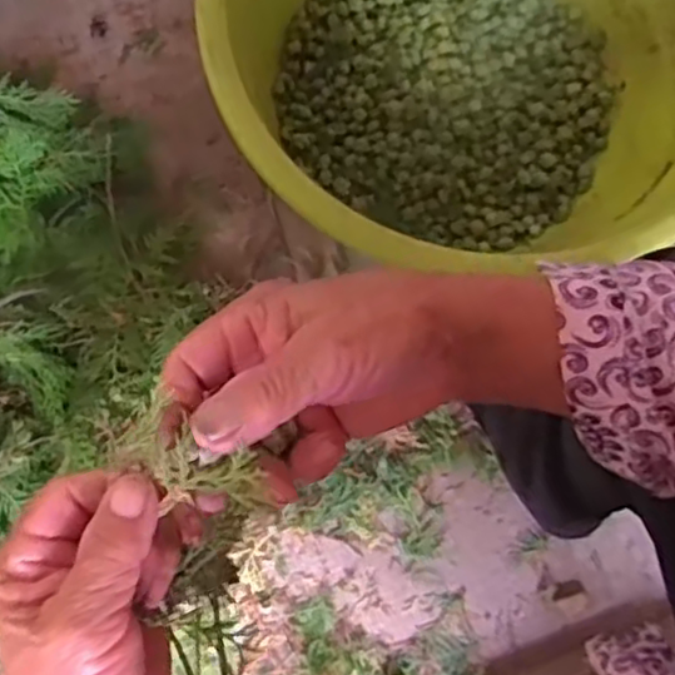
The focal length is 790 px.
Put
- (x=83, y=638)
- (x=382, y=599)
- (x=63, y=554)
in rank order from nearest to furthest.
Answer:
(x=83, y=638)
(x=63, y=554)
(x=382, y=599)

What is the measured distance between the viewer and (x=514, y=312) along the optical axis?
307 millimetres

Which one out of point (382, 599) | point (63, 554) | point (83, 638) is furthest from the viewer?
point (382, 599)

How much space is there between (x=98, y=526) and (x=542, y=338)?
7.00 inches

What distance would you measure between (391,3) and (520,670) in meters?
0.631

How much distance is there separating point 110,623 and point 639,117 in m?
0.679

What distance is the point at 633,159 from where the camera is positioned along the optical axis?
29.26 inches

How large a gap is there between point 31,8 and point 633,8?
0.590 metres

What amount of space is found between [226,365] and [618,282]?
0.514 feet

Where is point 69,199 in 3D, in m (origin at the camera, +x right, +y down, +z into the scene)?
(-0.256, -0.132, 0.728)

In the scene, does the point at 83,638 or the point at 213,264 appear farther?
the point at 213,264

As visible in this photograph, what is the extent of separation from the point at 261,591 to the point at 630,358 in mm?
501

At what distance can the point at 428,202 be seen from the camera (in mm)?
756

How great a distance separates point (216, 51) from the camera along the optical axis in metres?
0.590

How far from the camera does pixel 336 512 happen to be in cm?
73.3

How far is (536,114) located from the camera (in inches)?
30.47

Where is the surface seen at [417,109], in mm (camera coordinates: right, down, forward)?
(74, -215, 744)

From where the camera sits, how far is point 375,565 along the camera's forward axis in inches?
28.80

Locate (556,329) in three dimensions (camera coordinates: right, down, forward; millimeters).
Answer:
(81, -4, 307)

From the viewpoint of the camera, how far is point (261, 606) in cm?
71.5

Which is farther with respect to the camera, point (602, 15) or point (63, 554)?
point (602, 15)

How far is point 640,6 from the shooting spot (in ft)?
2.458

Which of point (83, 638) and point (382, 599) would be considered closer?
point (83, 638)
